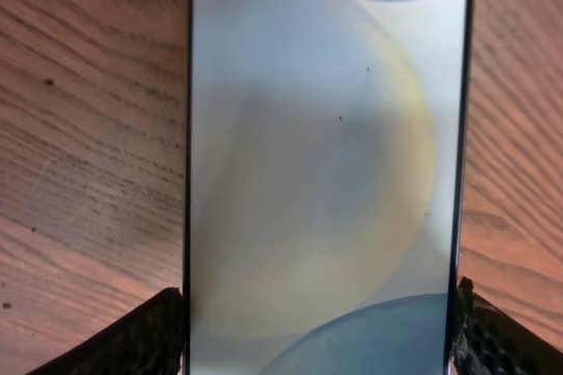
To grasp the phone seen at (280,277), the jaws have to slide left.
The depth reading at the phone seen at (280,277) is 9.1 centimetres.
